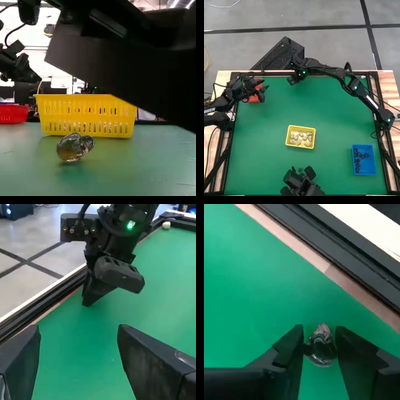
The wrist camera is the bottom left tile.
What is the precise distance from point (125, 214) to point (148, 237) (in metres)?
0.345

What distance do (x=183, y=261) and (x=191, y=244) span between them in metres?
0.106

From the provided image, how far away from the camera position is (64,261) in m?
1.988

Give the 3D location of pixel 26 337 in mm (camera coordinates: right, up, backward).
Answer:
(-31, -15, -84)

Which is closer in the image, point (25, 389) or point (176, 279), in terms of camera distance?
point (25, 389)

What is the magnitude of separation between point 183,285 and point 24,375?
39.3 cm

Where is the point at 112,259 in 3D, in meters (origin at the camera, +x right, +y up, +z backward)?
(0.017, 0.054, -0.266)

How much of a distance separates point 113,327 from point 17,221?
2923 millimetres

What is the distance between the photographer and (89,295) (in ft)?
1.060

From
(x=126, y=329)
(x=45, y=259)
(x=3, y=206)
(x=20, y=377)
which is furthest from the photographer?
(x=3, y=206)

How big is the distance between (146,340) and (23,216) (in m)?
3.236

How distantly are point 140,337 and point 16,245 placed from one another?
2386mm

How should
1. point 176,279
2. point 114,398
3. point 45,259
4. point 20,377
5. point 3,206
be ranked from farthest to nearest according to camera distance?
point 3,206 → point 45,259 → point 176,279 → point 114,398 → point 20,377

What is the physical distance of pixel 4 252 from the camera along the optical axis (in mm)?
2035

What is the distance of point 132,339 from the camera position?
0.302 feet

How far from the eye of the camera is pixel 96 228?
0.894 feet

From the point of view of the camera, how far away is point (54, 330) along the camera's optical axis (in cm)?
29.1

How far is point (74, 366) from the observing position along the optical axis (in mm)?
251

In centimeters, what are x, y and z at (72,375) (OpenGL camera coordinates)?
(-3.1, -8.7, -24.2)

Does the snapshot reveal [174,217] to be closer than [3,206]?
Yes

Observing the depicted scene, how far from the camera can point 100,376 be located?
0.247 metres

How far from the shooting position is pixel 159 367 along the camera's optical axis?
74 mm

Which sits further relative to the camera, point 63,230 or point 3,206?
point 3,206
